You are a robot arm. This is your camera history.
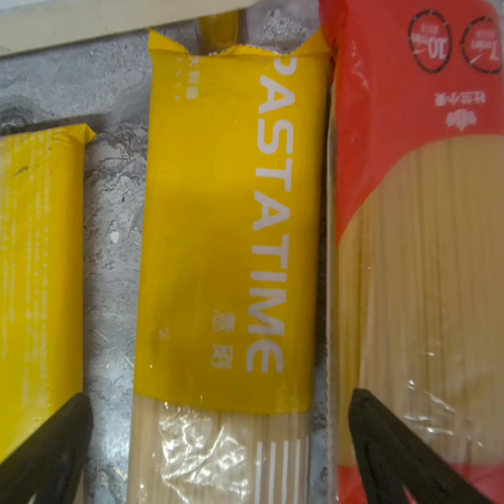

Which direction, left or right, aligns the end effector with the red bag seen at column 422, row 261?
right
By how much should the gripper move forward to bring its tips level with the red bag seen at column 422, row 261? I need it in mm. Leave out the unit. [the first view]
31
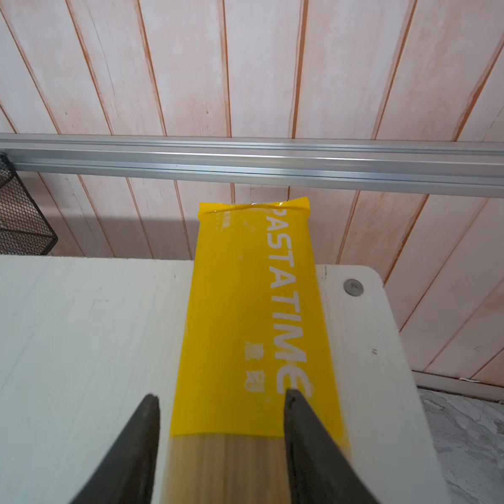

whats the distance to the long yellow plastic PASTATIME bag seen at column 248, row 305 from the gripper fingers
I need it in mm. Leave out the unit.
69
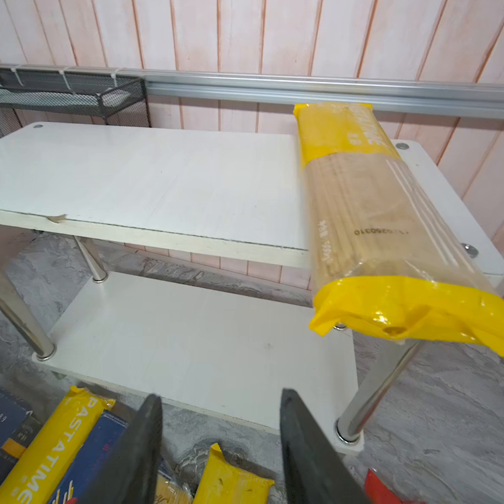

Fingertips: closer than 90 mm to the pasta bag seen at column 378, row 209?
No
